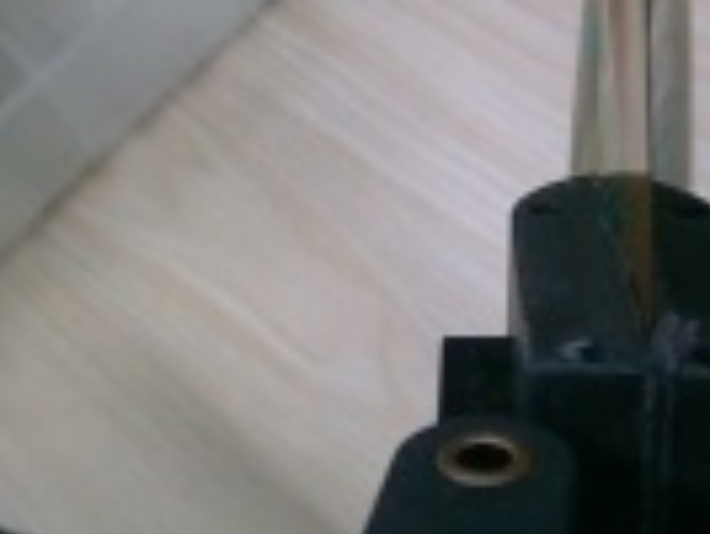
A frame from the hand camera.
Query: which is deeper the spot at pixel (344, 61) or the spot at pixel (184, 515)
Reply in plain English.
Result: The spot at pixel (344, 61) sits farther back.
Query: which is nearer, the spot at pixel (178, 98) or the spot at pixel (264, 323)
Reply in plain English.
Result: Closer: the spot at pixel (264, 323)
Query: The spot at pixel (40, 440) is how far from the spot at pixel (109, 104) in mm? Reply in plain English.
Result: Roughly 110 millimetres.
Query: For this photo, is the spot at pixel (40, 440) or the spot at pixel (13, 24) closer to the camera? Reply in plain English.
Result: The spot at pixel (40, 440) is the nearer one.
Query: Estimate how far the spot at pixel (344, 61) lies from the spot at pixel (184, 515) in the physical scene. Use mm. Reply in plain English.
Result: Estimated: 159 millimetres.
